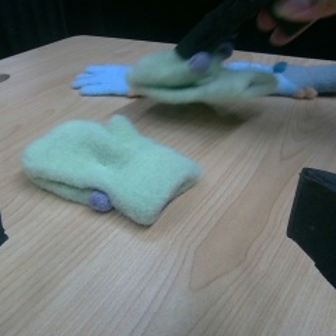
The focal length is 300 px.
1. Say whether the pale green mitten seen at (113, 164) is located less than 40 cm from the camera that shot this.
Yes
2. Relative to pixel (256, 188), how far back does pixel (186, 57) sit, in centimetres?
~3.7 cm
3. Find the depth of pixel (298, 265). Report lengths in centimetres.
~16.0 cm
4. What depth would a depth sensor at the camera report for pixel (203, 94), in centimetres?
~24.9 cm
